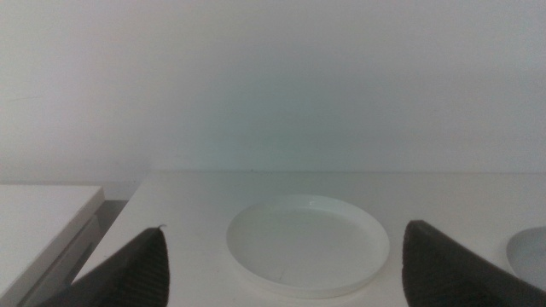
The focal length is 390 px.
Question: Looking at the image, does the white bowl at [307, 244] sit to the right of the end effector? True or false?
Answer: True.

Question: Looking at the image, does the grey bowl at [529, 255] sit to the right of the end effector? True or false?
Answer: True.

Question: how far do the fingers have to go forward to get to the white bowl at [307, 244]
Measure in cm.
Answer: About 29 cm along the axis.

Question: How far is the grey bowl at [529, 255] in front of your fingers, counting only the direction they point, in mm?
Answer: Roughly 271 mm.

